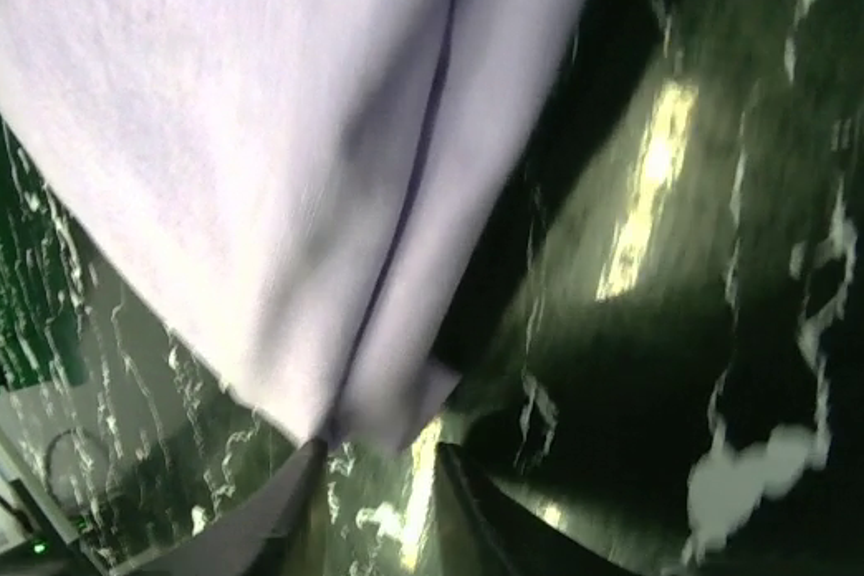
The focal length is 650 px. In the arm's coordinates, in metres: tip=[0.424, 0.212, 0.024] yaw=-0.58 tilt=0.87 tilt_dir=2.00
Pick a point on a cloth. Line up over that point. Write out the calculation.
Cloth: pixel (341, 212)
Spot straight below the gripper: (379, 454)
Offset right in the image ≈ 0.001 m
Offset up in the image ≈ 0.057 m
Image right, in the arm's axes = (cos(yaw), sin(yaw)) = (cos(-0.58), sin(-0.58)) = (0.836, -0.548)
Image up, in the arm's axes = (-sin(yaw), cos(yaw)) = (0.548, 0.836)
Move = offset right × image right + offset up × image up = 0.001 × (0.836, -0.548) + 0.057 × (0.548, 0.836) = (0.032, 0.047) m
New position = tip + move = (0.424, 0.212) + (0.032, 0.047) = (0.456, 0.259) m
Length of the move = √(0.032² + 0.047²) = 0.057 m
Lined up already (within 0.02 m)? 0.057 ≥ 0.02, so no
